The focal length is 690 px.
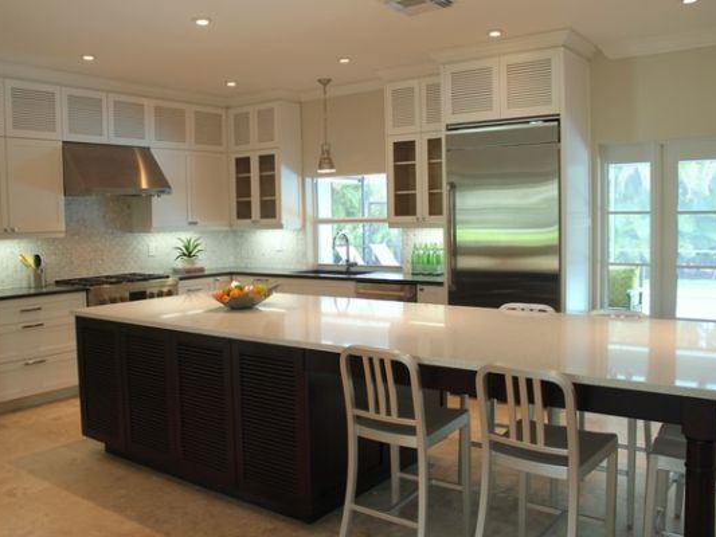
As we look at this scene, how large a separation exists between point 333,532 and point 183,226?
14.4 feet

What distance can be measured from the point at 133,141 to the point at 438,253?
3.03 metres

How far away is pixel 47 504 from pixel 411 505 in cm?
191

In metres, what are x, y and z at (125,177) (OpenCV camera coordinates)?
(-2.07, -0.81, 6.11)

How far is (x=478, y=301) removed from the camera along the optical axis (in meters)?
5.50

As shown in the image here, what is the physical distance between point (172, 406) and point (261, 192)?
373cm

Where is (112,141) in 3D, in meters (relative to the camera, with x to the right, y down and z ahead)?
(-2.23, -1.15, 6.20)

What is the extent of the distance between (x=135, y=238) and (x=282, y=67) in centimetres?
234

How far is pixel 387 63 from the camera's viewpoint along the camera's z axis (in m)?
5.86

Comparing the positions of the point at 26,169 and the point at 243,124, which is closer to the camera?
the point at 26,169

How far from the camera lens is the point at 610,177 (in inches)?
221

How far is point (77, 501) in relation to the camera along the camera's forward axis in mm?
3626

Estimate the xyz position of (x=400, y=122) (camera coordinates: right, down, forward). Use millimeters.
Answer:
(383, -1301, 6136)

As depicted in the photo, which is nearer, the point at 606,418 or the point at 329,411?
the point at 329,411

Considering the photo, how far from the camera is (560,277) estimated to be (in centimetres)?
513

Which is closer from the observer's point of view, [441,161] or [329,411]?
[329,411]

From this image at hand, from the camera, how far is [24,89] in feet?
18.3

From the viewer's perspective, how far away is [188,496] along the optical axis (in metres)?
3.65

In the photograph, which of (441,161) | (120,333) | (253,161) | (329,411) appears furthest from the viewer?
(253,161)

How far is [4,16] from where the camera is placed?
424 cm

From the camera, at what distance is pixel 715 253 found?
5.20 m

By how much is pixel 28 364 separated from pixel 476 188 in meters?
3.77

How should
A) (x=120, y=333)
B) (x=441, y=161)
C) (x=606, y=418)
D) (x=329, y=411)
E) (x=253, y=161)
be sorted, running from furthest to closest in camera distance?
(x=253, y=161)
(x=441, y=161)
(x=606, y=418)
(x=120, y=333)
(x=329, y=411)
